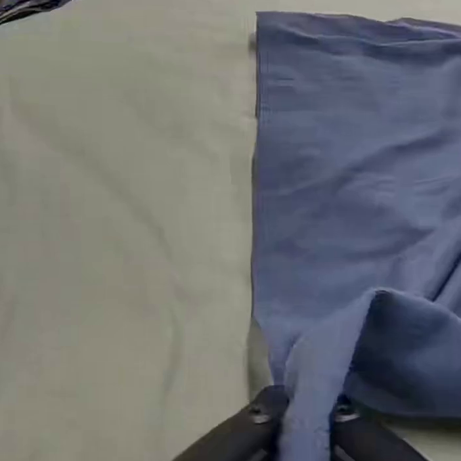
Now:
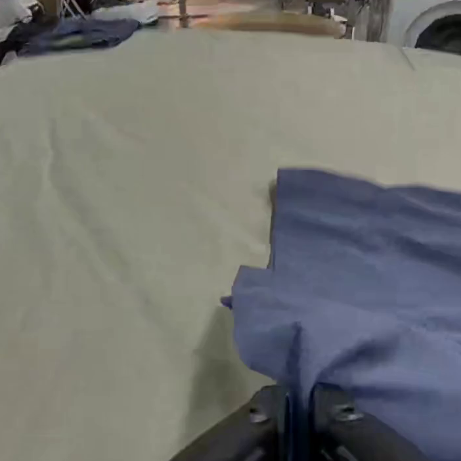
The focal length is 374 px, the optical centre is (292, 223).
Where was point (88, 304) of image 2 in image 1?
[62, 206]
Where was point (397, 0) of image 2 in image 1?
out of view
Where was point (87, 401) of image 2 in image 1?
[66, 301]
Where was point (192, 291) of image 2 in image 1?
[173, 169]
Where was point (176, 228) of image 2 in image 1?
[149, 121]
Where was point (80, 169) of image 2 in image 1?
[44, 100]
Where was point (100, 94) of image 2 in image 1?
[56, 41]
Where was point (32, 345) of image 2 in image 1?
[4, 261]
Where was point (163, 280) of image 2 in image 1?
[140, 166]
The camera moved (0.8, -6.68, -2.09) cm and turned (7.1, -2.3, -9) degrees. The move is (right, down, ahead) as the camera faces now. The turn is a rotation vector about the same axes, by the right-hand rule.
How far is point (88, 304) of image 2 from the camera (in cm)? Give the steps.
In image 1: (62, 206)
Lens distortion: too large to triangulate
Depth ≈ 24.7 cm
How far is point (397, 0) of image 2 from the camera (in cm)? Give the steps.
In image 1: out of view, so can't triangulate
Depth ≈ 118.3 cm
